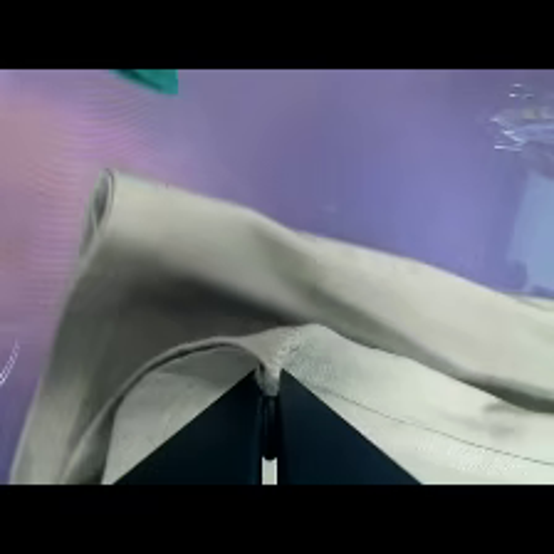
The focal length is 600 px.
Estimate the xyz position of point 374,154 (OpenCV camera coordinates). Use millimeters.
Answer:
(56, -64, 289)

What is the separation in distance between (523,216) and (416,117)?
105mm

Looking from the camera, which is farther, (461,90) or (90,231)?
(461,90)

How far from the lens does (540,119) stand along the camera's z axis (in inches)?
13.60

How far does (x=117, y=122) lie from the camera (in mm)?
225

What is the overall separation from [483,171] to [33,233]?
0.788 ft

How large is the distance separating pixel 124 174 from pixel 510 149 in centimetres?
22.7

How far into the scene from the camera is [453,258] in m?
0.331

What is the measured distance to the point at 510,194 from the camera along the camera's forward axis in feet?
1.132

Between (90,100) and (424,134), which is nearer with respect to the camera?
(90,100)

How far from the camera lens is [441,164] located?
313 millimetres

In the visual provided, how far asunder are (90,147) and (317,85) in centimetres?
10.7

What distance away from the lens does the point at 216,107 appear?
244 millimetres

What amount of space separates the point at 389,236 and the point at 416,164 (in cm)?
4.0

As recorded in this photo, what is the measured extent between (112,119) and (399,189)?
0.149m

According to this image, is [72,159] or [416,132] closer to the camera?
[72,159]

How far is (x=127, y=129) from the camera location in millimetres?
227

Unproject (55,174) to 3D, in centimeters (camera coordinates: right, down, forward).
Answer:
(-7.4, -4.1, 21.7)

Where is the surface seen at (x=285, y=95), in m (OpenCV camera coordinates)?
(0.012, -0.083, 0.258)

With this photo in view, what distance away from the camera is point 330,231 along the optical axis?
0.938 feet

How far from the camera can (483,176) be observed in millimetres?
331
